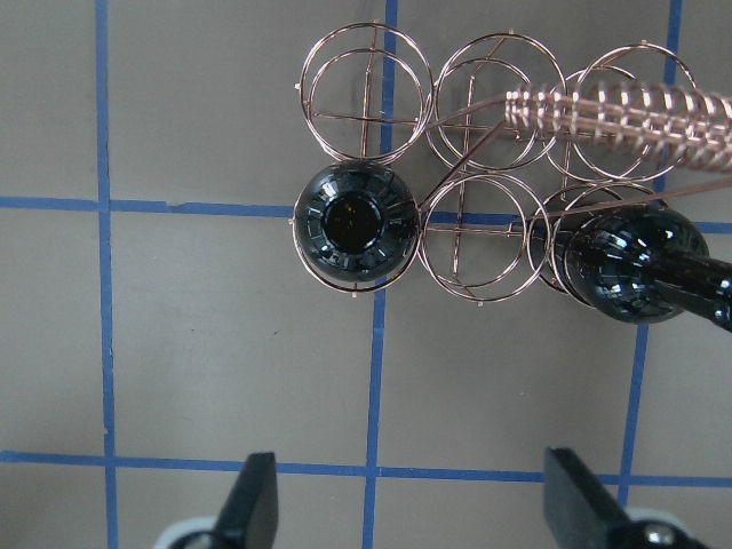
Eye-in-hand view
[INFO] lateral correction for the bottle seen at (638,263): right
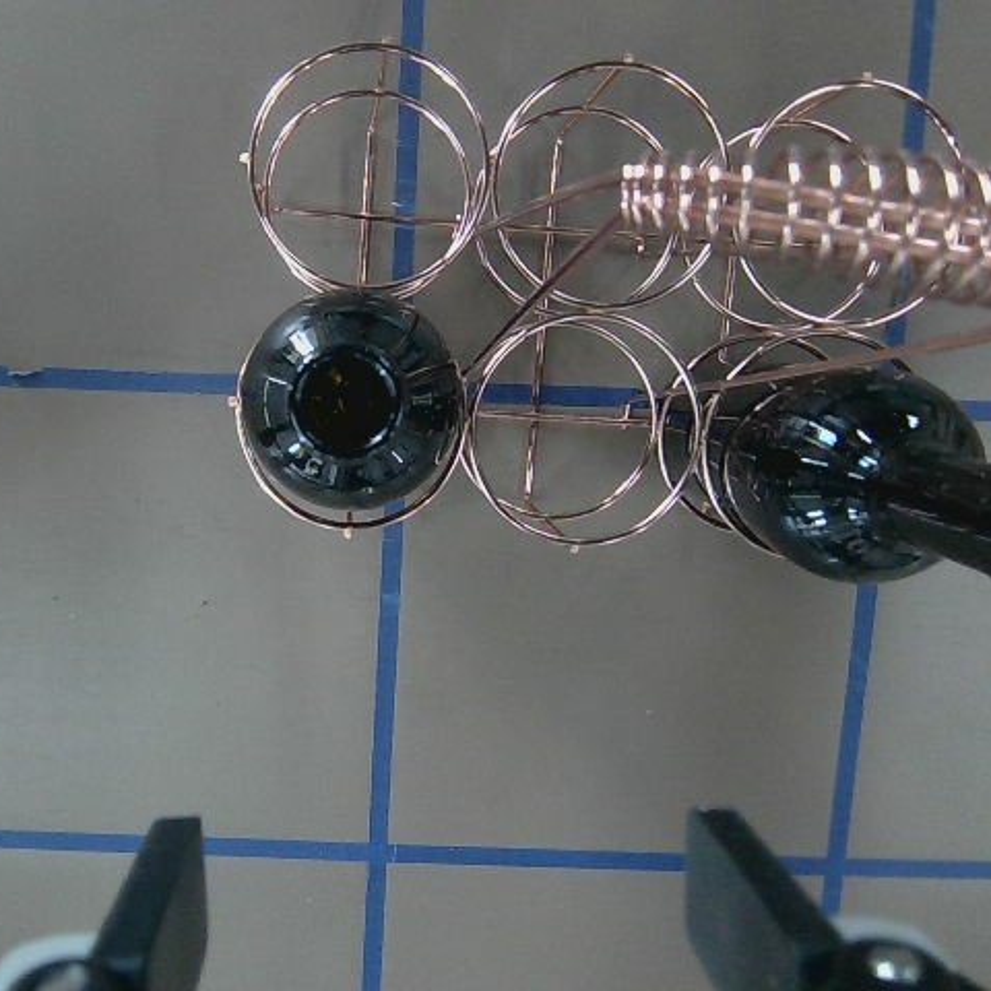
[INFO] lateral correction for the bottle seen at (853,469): right
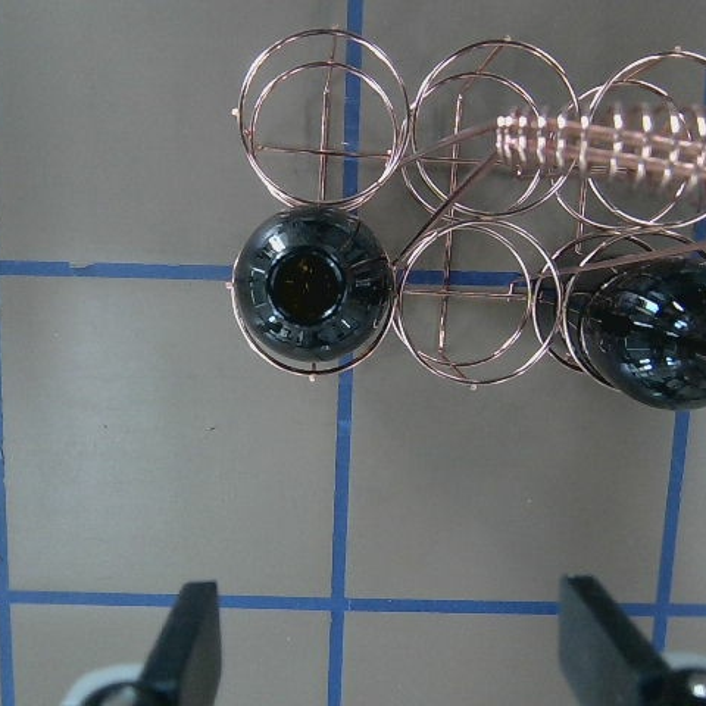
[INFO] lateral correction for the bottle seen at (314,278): left
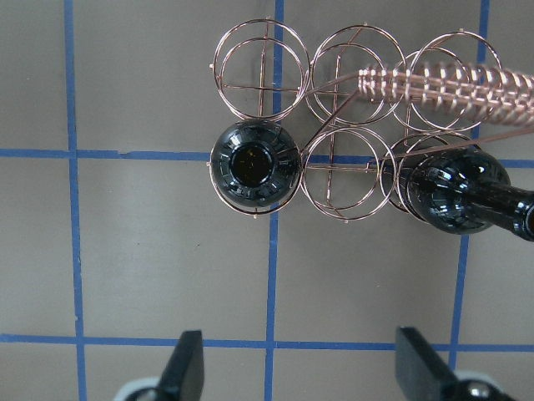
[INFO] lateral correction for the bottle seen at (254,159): left
